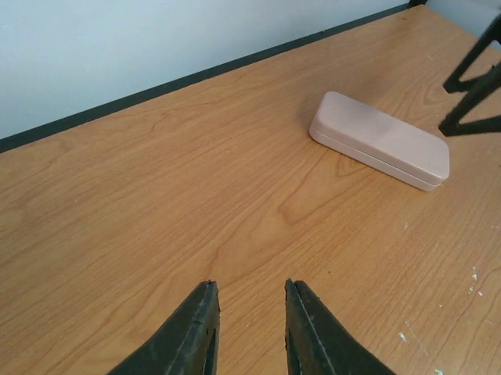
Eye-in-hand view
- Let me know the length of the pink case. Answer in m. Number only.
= 0.163
